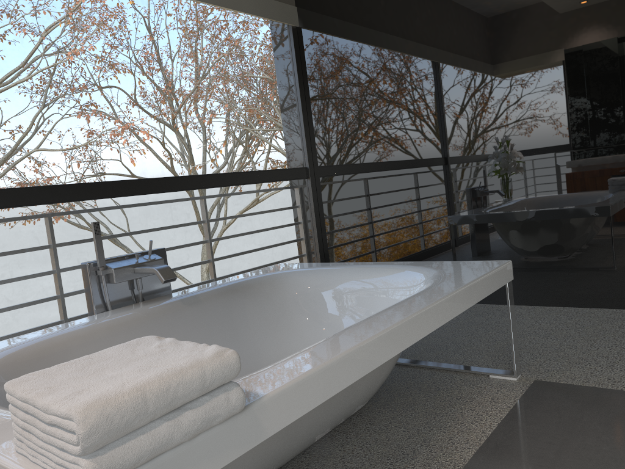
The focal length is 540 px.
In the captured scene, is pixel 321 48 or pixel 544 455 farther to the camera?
pixel 321 48

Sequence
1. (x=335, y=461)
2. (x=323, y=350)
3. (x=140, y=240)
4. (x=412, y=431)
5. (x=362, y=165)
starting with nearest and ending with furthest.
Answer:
(x=323, y=350), (x=335, y=461), (x=412, y=431), (x=362, y=165), (x=140, y=240)

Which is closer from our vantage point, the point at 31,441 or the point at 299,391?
the point at 31,441

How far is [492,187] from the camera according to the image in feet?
11.5

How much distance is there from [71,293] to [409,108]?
146 inches

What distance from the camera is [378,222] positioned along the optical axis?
4.05 meters

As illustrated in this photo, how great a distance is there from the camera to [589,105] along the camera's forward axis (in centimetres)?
309

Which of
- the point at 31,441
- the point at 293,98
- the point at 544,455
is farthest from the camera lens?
the point at 293,98

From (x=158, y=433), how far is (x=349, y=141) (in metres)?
3.43

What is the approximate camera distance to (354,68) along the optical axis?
400cm

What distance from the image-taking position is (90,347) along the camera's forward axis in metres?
1.99

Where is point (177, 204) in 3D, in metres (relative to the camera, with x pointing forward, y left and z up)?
(4.78, 1.19, 0.22)

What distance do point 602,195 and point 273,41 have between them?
6696 mm

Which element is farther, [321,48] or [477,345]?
[321,48]

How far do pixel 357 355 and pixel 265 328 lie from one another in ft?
4.25

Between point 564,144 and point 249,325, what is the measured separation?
2127 millimetres

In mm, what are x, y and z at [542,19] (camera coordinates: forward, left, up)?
(3182, -1355, 1233)

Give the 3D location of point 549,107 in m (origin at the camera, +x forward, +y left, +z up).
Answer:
(3.23, -1.41, 0.73)

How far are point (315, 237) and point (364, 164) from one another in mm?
723

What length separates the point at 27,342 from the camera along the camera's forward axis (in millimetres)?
1867

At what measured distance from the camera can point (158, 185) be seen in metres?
3.20

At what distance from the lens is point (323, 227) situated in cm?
437

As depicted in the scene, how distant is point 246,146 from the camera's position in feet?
57.9
